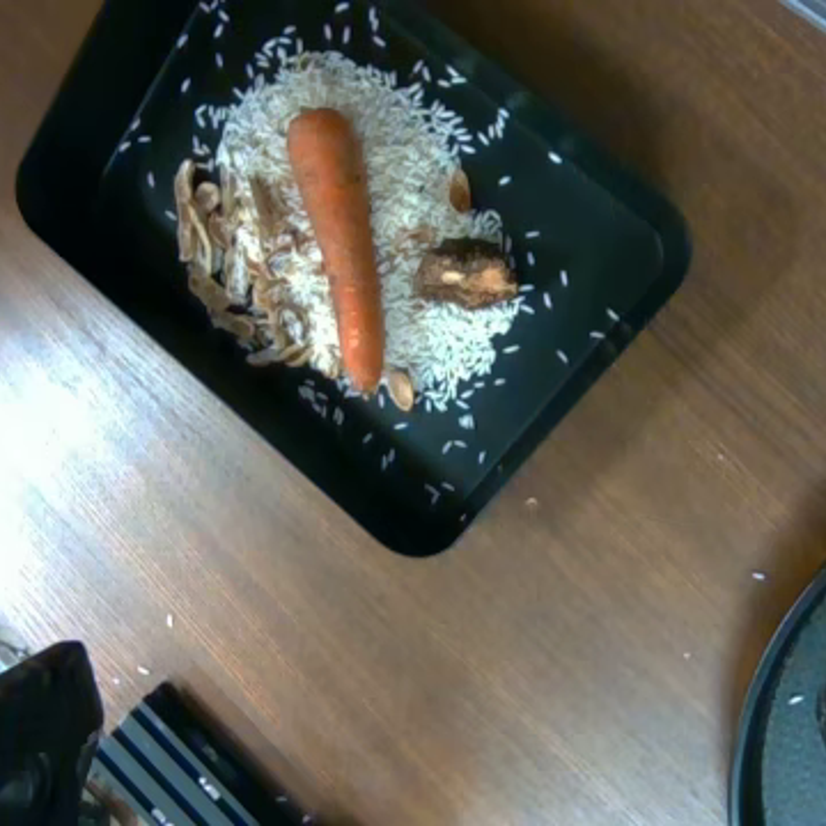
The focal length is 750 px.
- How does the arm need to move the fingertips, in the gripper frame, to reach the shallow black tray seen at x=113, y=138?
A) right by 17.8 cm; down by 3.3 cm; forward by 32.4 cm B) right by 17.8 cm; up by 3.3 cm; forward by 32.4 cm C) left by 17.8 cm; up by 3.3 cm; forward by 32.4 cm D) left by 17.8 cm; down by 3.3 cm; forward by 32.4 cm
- C
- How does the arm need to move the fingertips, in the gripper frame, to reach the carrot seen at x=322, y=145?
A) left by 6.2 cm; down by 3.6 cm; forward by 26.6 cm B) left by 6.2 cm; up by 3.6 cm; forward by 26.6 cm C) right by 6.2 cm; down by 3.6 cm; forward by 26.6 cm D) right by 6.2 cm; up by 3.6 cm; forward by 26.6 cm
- B
